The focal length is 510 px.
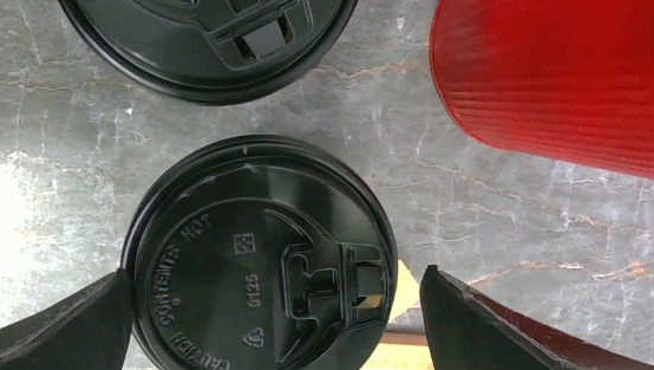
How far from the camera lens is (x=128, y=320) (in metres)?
0.136

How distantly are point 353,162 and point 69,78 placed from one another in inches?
5.44

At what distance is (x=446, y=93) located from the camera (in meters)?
0.254

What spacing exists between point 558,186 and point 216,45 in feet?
0.717

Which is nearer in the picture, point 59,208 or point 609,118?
point 609,118

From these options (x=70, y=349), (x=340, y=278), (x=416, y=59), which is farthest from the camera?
(x=416, y=59)

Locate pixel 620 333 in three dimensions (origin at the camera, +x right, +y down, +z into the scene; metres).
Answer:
(0.175, 0.090, 0.314)

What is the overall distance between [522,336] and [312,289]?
0.070 metres

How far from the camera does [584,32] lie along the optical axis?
0.154 meters

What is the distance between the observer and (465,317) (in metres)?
0.116

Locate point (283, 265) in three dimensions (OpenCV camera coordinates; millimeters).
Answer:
(-13, 24, 149)

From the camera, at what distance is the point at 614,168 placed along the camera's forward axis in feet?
0.622

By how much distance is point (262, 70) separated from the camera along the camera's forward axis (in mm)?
140

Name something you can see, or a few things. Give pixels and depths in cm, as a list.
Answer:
- ribbed red cup (599, 57): 15.0 cm

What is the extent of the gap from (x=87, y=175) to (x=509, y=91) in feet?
0.606

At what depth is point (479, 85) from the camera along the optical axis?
218 mm

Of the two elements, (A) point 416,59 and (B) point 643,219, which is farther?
(B) point 643,219

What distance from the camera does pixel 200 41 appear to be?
13.3cm
